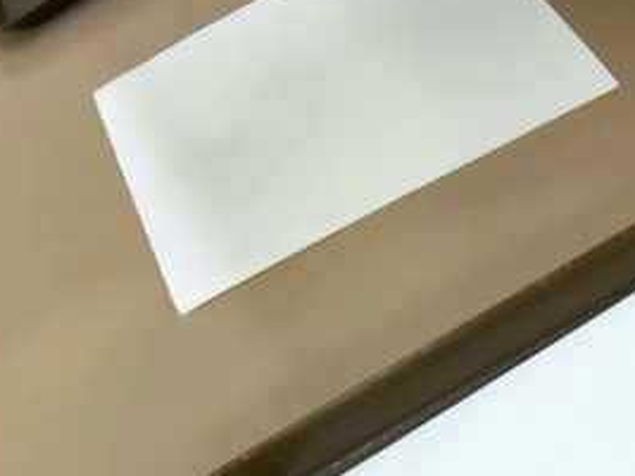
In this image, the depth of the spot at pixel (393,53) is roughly 0.56 meters.
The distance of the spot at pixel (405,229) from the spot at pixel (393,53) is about 0.14 meters.
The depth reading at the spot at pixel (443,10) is 0.56 meters.
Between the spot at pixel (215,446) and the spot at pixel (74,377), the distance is 0.11 meters.
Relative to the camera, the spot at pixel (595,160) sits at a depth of 0.48 meters.
